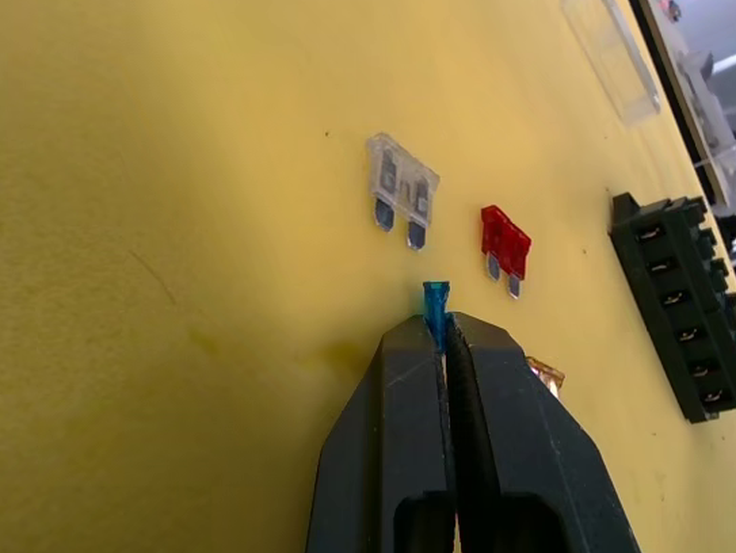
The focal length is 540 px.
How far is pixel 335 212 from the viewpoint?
0.095 meters

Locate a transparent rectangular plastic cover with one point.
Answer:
(609,41)

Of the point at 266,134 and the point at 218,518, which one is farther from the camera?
the point at 266,134

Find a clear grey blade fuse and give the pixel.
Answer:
(401, 189)

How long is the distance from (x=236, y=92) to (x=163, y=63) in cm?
1.2

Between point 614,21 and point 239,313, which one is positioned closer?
point 239,313

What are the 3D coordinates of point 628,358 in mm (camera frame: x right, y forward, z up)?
(93, 187, -30)

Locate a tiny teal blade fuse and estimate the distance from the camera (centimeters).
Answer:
(435,298), 10.0 centimeters

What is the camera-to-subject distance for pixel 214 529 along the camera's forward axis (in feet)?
0.201

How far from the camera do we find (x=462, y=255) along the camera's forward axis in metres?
0.123

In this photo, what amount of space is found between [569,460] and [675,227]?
0.183m

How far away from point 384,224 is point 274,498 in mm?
54

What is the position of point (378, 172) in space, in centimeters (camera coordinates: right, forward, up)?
(0.2, 10.4, 2.0)

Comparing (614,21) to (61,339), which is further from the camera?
(614,21)

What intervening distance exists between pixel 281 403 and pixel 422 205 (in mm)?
57

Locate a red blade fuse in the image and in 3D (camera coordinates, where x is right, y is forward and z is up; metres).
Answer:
(507, 244), at (0.036, 0.136, 0.008)

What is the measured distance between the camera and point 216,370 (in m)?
0.068

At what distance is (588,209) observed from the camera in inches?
8.32

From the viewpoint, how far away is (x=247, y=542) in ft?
0.206

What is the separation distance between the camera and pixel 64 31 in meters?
0.070

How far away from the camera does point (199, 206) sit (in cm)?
7.5
